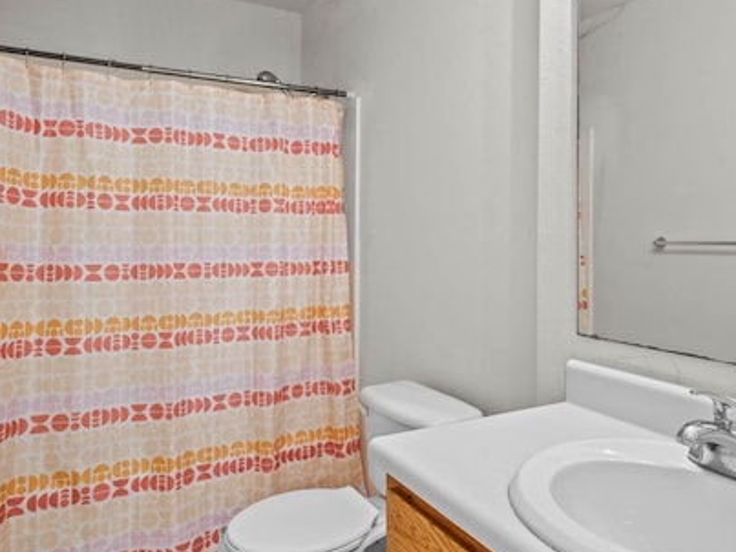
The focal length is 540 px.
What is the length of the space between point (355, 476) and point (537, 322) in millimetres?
1270

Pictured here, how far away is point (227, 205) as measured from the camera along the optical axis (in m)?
2.04

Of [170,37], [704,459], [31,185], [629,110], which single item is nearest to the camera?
[704,459]

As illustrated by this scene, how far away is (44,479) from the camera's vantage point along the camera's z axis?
6.13 feet

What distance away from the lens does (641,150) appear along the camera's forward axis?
110 centimetres

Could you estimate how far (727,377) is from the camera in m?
0.96

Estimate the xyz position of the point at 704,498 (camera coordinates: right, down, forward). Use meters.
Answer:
(0.52, 0.34, 0.84)

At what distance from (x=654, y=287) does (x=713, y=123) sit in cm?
34

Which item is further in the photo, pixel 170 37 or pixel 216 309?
pixel 170 37

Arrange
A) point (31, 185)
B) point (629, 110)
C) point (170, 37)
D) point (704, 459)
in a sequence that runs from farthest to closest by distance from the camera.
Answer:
point (170, 37) > point (31, 185) > point (629, 110) > point (704, 459)

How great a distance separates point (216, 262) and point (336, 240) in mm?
484

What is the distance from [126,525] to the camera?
197cm

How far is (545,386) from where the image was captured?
1.35 m

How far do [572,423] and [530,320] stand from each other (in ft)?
1.18

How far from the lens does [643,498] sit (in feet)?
2.94

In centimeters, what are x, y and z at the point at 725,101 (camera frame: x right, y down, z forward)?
(65, -32, 94)

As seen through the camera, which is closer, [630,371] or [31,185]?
[630,371]

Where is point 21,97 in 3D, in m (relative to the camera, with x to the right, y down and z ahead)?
(-1.11, -0.58, 1.76)

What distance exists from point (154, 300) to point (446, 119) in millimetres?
1190

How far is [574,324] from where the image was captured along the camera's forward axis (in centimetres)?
126

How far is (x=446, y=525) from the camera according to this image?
836 mm

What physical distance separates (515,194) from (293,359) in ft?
3.81

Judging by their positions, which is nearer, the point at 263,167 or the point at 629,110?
the point at 629,110
